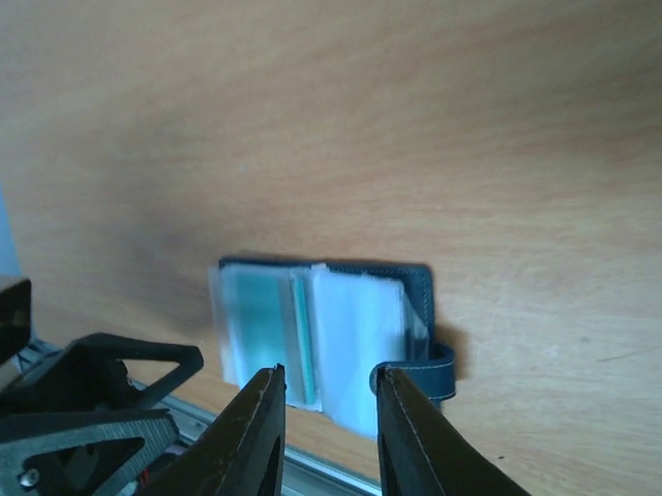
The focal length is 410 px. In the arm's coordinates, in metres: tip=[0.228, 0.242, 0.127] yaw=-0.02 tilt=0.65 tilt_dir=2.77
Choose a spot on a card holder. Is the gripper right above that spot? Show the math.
Card holder: at (428, 361)
Spot straight below the gripper: (481, 268)
Gap right in the image ≈ -0.016 m
Gap up in the image ≈ -0.046 m
Image right, in the arm's axes = (cos(yaw), sin(yaw)) = (cos(-0.02), sin(-0.02)) = (1.000, -0.020)
Image up, in the arm's axes = (-sin(yaw), cos(yaw)) = (0.020, 1.000)
Move = gap right × image right + gap up × image up = -0.016 × (1.000, -0.020) + (-0.046) × (0.020, 1.000) = (-0.017, -0.046) m
Goal = tip + move = (0.228, 0.242) + (-0.017, -0.046) = (0.211, 0.196) m
Distance to move = √((-0.017)² + (-0.046)²) = 0.049 m
Lined up (within 0.02 m)? 0.049 ≥ 0.02, so no
